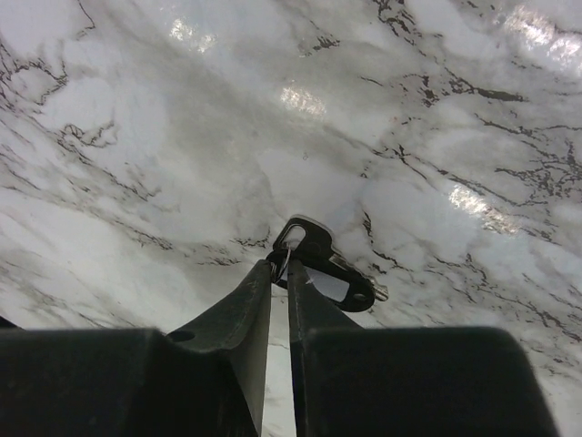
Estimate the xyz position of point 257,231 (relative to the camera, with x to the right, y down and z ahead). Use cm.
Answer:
(-1.5, 0.5, 15.2)

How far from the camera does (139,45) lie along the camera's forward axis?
0.123 m

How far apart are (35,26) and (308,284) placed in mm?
137

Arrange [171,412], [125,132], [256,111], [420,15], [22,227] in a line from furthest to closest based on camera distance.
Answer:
[22,227]
[125,132]
[256,111]
[420,15]
[171,412]

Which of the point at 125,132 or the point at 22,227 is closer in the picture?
the point at 125,132

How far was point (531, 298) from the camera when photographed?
0.429 feet

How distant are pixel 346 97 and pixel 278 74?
0.075ft

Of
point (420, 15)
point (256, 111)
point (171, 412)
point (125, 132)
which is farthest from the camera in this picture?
point (125, 132)

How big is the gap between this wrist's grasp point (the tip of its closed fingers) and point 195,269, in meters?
0.050

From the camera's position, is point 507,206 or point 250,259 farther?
point 250,259

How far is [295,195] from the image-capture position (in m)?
0.137

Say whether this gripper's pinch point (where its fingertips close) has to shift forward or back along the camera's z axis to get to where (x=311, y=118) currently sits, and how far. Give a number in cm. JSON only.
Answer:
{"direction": "back", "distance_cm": 3.0}

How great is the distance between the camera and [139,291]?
0.199 metres

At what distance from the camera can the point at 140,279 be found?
19.3 centimetres

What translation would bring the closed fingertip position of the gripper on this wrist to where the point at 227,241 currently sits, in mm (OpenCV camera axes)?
(-23, -10, 10)

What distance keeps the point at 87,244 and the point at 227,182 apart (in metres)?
0.101

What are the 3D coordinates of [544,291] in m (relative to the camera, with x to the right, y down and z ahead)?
(0.091, 0.026, 0.128)

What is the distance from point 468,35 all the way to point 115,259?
185 millimetres

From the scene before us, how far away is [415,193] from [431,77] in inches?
1.49

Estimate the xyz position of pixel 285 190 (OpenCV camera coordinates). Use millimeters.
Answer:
(-3, -11, 137)

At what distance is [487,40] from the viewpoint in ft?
0.309

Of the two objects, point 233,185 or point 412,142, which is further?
point 233,185

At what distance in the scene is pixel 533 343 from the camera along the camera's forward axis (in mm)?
141

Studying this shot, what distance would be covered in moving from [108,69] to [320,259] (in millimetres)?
109

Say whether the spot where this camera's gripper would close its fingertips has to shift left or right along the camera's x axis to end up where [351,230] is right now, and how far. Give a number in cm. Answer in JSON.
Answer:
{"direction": "right", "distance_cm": 2.8}

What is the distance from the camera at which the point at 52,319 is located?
9.76 inches

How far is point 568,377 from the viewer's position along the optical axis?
14.5cm
